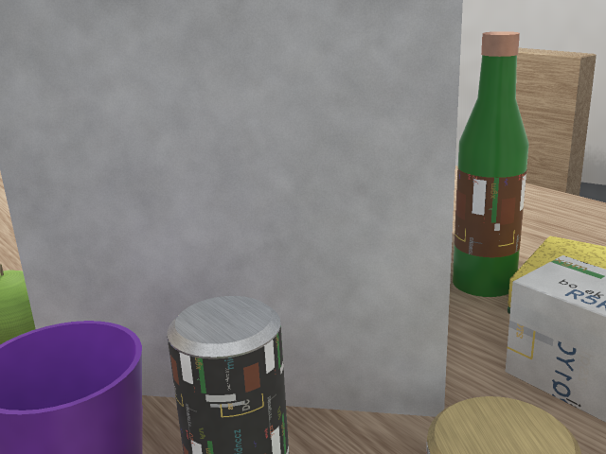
range to pixel 236,68 - 376mm
pixel 22,289 vs pixel 15,384 nearer - Pixel 15,384
the bottle @ 491,176 range from camera - 550mm
far object pixel 64,69 vs pixel 457,215 - Pixel 457,215
lens-to-pixel 266,0 distance - 359mm
pixel 285,440 observed depth - 325mm
